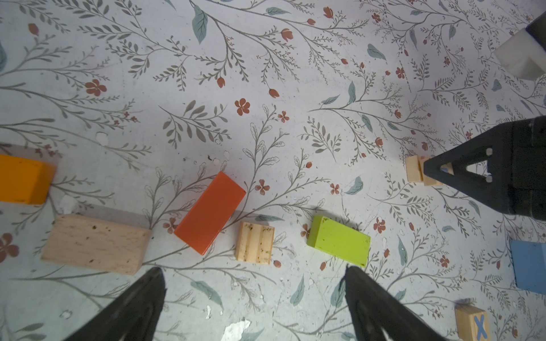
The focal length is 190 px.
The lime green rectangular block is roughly 29 mm across.
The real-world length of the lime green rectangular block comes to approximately 63 mm.
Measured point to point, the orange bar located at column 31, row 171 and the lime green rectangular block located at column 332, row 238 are 243 mm apart.
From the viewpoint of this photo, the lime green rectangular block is 186 mm away.
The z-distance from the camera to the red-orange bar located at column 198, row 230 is 156 mm.
